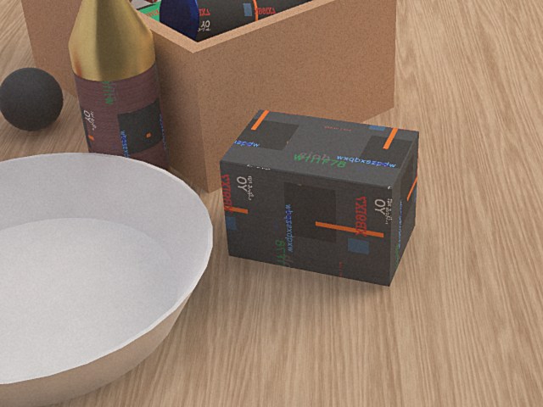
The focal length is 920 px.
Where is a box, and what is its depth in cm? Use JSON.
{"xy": [321, 195], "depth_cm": 59.4}
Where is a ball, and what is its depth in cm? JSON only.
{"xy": [30, 99], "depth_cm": 78.0}
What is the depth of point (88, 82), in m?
0.66
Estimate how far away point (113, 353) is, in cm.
51.6
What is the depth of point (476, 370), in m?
0.55
